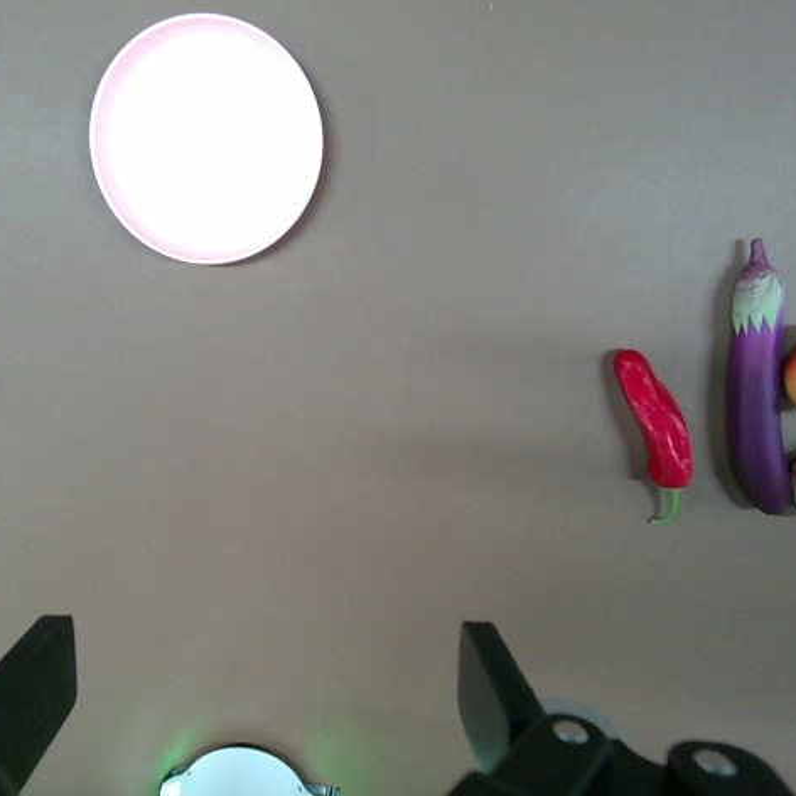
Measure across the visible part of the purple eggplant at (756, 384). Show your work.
Real span ~ 24.4 cm
Edges: (751, 243), (761, 510)
Span in pixels = sqrt((761 - 751)**2 + (510 - 243)**2) = 267 px
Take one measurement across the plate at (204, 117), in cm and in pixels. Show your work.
Real span ~ 19.8 cm
Edges: (90, 139), (322, 139)
Span in pixels = 322 - 90 = 232 px
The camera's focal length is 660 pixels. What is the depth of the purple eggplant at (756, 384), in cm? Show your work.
Distance = focal length * real span / span in pixels = 660 * 24.4 / 267 = 60.3 cm
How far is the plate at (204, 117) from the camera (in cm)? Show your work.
Distance = focal length * real span / span in pixels = 660 * 19.8 / 232 = 56.3 cm
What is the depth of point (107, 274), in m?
0.60
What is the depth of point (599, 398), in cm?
61.0
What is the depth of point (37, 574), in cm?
69.1
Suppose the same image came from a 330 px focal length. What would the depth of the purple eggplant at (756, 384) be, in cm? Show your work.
Distance = focal length * real span / span in pixels = 330 * 24.4 / 267 = 30.2 cm
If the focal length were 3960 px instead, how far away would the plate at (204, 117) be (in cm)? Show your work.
Distance = focal length * real span / span in pixels = 3960 * 19.8 / 232 = 338.0 cm
